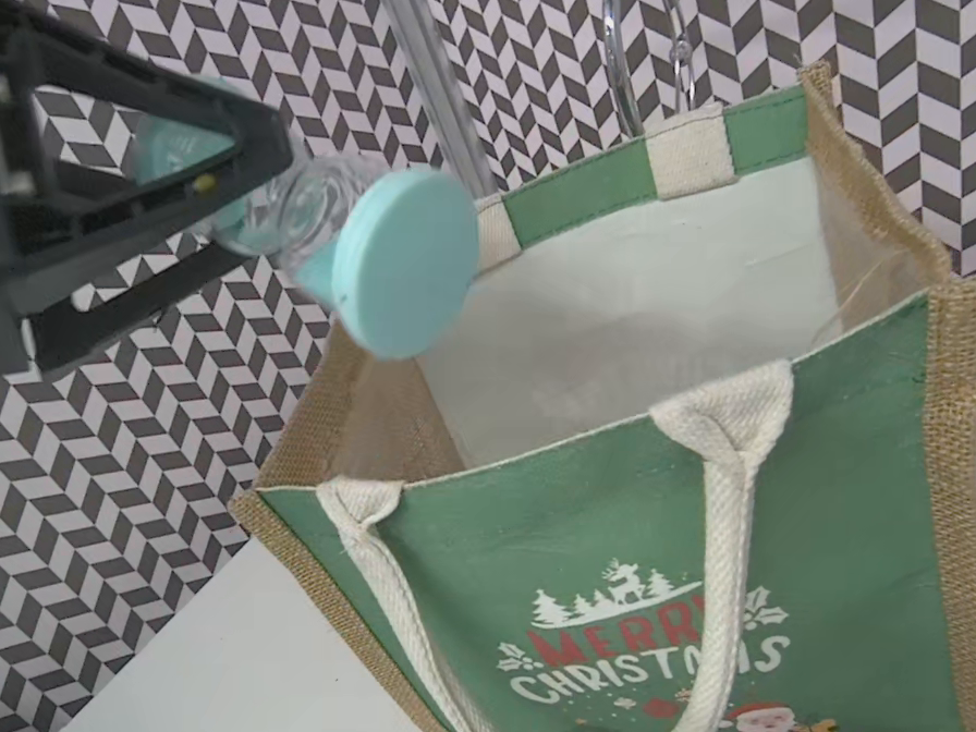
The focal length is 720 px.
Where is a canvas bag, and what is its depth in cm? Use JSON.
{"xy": [630, 632], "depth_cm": 26.8}
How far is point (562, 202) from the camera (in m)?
0.38
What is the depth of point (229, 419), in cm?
74.0
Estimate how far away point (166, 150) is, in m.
0.19
